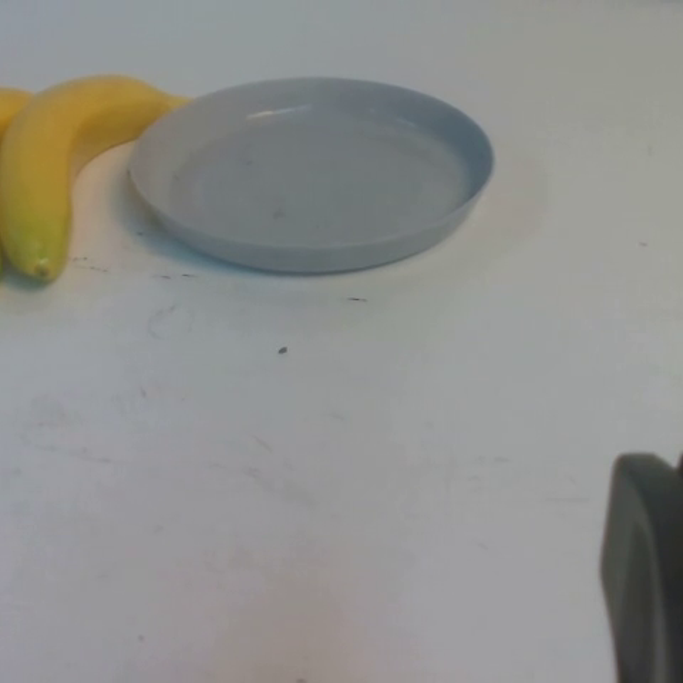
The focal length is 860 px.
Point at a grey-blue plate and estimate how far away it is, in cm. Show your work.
Location: (310, 171)
Edge pixels: (130, 176), (490, 176)
Apparent span = 490 - 130 = 360 px
Real span ~ 18.5 cm
Distance = focal length * real span / apparent span = 860 * 18.5 / 360 = 44.2 cm
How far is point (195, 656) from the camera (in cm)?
25.6
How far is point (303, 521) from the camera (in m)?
0.294
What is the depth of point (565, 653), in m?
0.257
